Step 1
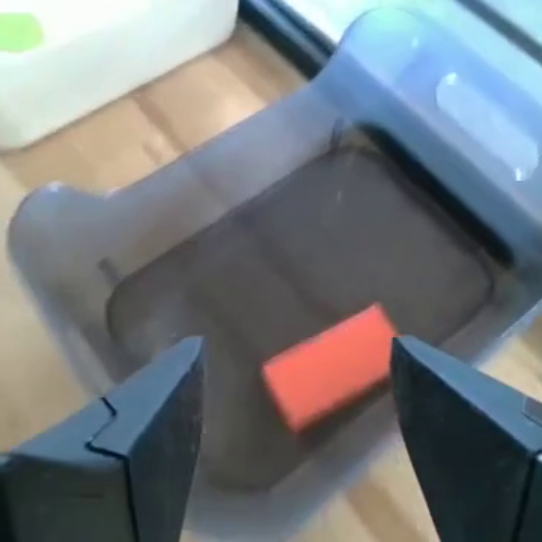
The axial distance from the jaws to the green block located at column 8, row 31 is 208 mm.
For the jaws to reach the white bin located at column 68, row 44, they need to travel 106 mm left, 77 mm up and 170 mm forward.
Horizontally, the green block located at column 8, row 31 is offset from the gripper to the left.
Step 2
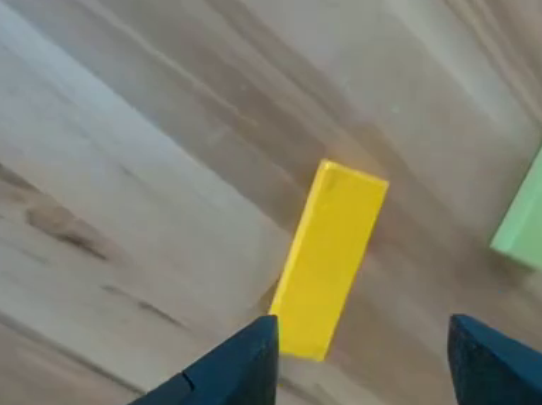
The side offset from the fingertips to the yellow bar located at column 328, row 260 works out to 10 mm left.
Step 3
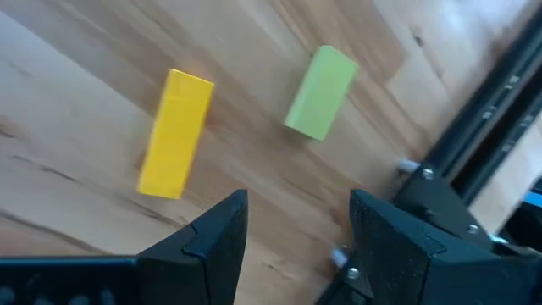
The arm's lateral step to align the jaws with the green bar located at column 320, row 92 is 20 mm right.
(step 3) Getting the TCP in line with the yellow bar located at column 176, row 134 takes 70 mm left and 9 mm up.
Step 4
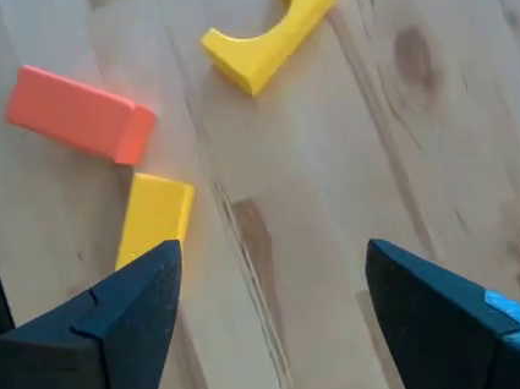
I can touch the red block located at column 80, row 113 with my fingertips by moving 85 mm left, 24 mm up and 88 mm forward.
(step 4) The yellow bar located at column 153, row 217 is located 100 mm from the end effector's fingertips.
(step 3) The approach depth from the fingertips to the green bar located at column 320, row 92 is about 100 mm.
